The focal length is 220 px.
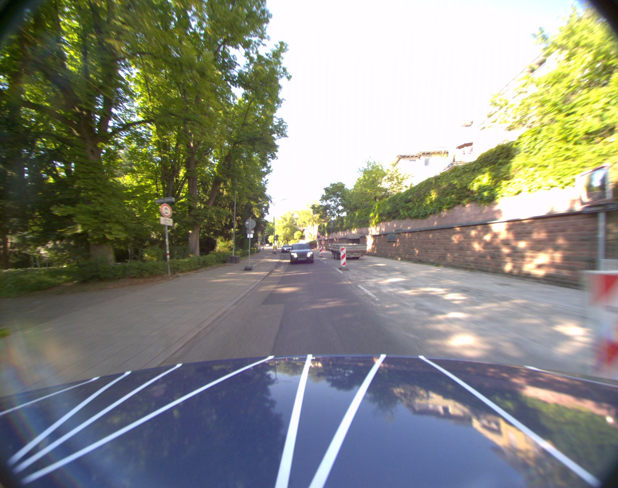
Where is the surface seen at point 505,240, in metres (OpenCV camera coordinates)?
(7.94, -0.24, 8.85)

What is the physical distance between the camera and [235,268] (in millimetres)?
14129

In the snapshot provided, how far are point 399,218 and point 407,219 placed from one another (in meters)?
1.50

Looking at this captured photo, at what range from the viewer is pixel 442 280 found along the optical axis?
9.10 metres

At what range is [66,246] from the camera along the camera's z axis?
33.5 feet

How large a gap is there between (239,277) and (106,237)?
625 cm

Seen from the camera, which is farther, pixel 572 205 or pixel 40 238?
pixel 40 238

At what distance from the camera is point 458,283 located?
836cm

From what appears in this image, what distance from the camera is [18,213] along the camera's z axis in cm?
1075

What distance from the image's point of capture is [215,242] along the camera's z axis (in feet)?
76.2

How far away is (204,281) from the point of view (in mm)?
9325

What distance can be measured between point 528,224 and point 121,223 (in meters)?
17.2

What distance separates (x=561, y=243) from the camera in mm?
6914

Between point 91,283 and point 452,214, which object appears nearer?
point 91,283

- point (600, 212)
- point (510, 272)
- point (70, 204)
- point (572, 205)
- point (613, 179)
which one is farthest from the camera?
point (70, 204)

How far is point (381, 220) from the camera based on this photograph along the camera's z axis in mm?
22831

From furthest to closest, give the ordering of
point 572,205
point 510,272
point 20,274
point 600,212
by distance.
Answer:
point 20,274 → point 510,272 → point 572,205 → point 600,212

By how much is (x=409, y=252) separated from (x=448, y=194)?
16.5 ft

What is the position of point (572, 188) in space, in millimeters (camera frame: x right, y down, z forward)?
(8604, -1893, 7116)

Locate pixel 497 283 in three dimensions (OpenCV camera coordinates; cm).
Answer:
(702, 139, 811)

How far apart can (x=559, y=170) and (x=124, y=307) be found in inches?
558

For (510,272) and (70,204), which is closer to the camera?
(510,272)

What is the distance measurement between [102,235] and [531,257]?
17543 millimetres
